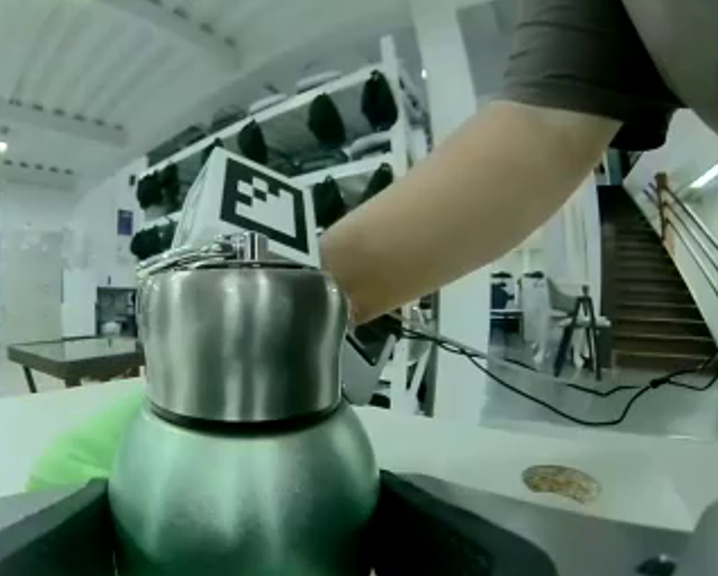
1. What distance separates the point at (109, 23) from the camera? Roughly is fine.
About 1.7 m.
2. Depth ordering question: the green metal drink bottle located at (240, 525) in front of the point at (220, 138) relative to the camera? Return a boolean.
true
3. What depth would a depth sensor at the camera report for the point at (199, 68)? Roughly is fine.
About 2.6 m from the camera.
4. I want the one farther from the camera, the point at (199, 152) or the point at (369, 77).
I think the point at (199, 152).
